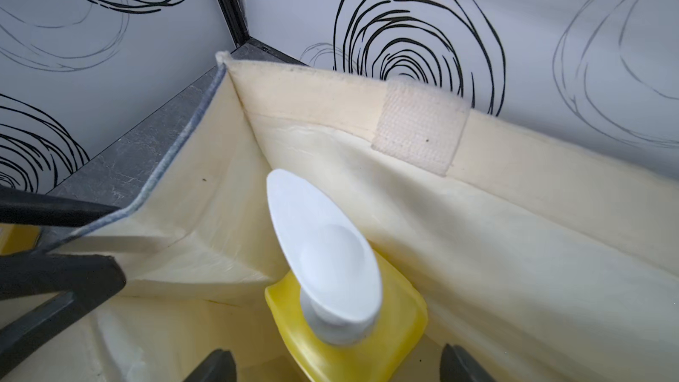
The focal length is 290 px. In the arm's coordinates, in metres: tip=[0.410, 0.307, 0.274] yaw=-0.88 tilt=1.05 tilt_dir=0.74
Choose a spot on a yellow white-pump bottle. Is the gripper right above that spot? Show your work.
Yellow white-pump bottle: pixel (348, 355)
Where the gripper would land: (345, 371)
Error right in the picture ≈ 0.001 m
Error up in the picture ≈ 0.006 m
Picture right, in the arm's axes = (cos(yaw), sin(yaw)) = (cos(-0.88), sin(-0.88)) = (0.637, -0.771)
Picture up, in the arm's axes = (-sin(yaw), cos(yaw)) = (0.771, 0.637)
Move = error right * picture right + error up * picture up = 0.001 * (0.637, -0.771) + 0.006 * (0.771, 0.637) = (0.005, 0.003) m
Target = tip + move = (0.410, 0.307) + (0.005, 0.003) = (0.415, 0.310) m
Length of the move = sqrt(0.005^2 + 0.003^2) = 0.006 m
Lined up (within 0.02 m)? 0.006 < 0.02, so yes
